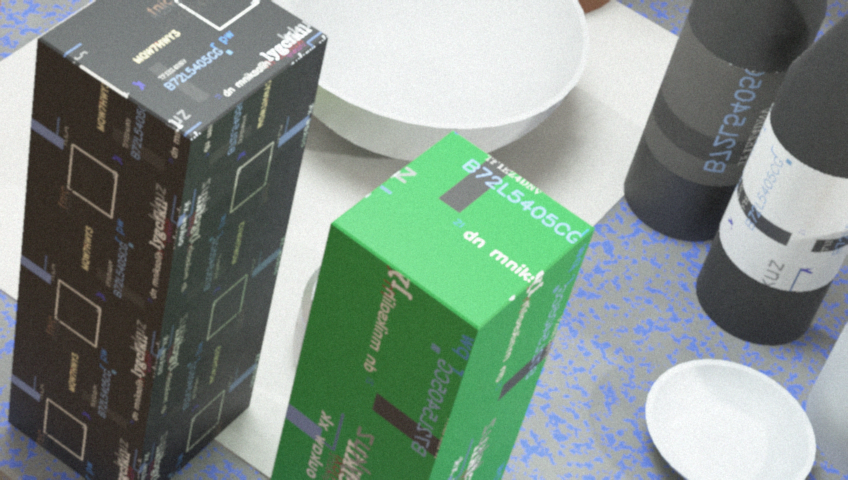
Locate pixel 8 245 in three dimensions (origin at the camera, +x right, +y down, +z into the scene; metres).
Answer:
(-0.190, 0.003, 0.912)

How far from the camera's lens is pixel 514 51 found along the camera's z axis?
1044 mm

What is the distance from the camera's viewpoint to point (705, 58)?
36.54 inches

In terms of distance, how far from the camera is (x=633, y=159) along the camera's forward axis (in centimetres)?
100.8

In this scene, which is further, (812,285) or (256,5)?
(812,285)

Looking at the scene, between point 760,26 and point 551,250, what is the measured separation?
9.64 inches

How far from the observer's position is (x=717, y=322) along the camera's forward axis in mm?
967

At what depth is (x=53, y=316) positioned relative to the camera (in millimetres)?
779

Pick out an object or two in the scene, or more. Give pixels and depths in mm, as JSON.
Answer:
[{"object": "box", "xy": [155, 225], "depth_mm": 708}]

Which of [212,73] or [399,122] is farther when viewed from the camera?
[399,122]

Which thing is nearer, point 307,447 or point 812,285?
point 307,447

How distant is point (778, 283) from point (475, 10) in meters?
0.234

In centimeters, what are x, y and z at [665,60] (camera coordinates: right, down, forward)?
(13.3, -9.9, 109.9)

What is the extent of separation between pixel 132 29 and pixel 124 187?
0.056 meters

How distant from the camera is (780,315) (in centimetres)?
95.0

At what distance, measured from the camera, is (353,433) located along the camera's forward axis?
2.464ft

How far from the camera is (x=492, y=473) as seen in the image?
31.90 inches

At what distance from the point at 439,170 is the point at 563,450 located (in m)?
0.216
